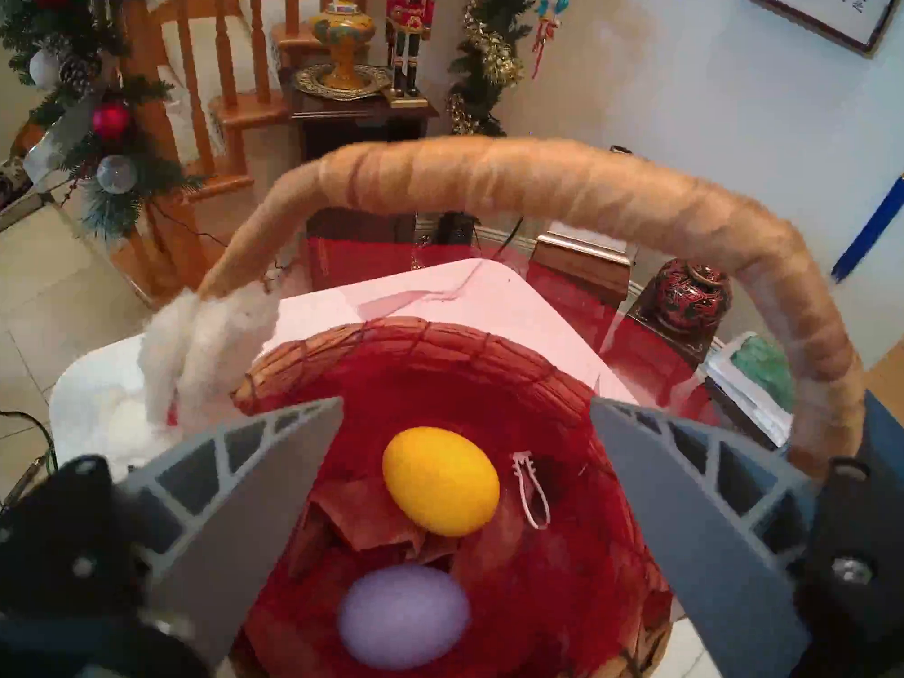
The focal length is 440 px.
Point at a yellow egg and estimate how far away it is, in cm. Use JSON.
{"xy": [441, 480], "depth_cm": 17.3}
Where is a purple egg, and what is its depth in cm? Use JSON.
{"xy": [405, 613], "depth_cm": 15.0}
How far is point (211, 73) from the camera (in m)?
1.106
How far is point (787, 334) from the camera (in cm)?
7.1
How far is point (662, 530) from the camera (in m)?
0.080
